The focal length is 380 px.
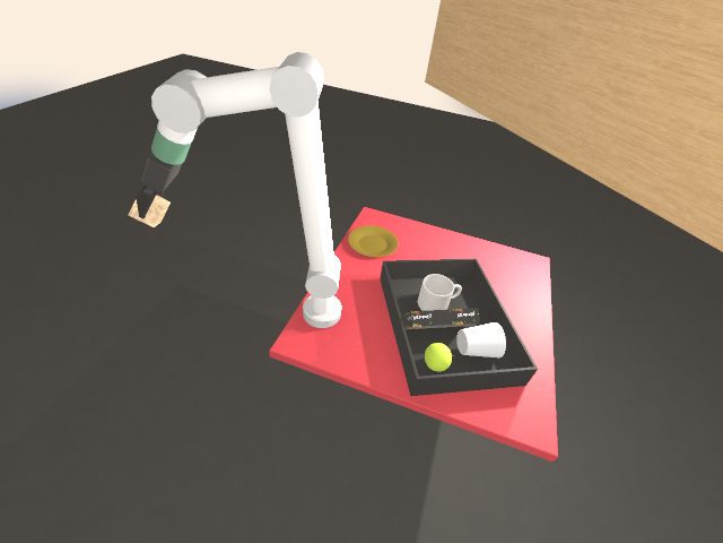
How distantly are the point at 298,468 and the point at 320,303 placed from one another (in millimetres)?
989

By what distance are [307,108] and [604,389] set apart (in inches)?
86.17

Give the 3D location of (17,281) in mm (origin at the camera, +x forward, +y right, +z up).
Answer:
(2209, -1999, -56)

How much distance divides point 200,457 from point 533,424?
1369mm

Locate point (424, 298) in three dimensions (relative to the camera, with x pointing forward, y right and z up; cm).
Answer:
(107.4, 17.7, -7.5)

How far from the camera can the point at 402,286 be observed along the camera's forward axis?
116.6 centimetres

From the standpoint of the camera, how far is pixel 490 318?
1099 mm

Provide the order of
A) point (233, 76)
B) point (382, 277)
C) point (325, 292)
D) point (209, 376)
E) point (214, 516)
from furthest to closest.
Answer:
point (209, 376)
point (214, 516)
point (382, 277)
point (325, 292)
point (233, 76)

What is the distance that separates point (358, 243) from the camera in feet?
4.260

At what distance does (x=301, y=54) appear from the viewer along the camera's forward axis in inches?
25.61

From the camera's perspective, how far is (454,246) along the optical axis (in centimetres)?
134.9

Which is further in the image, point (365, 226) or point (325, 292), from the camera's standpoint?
point (365, 226)

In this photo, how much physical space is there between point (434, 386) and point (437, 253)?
54.3 centimetres

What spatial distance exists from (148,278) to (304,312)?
5.705 ft

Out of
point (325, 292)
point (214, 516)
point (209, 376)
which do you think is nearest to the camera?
point (325, 292)

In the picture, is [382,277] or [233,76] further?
[382,277]

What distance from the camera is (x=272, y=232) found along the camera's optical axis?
2773mm

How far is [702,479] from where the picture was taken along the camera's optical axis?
1.744m

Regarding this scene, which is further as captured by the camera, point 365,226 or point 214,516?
point 214,516

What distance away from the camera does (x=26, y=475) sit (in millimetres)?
1494

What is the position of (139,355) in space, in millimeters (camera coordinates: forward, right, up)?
(1929, -1127, -427)

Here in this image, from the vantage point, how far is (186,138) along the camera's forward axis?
69.9 centimetres

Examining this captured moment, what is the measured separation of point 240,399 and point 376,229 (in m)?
1.089
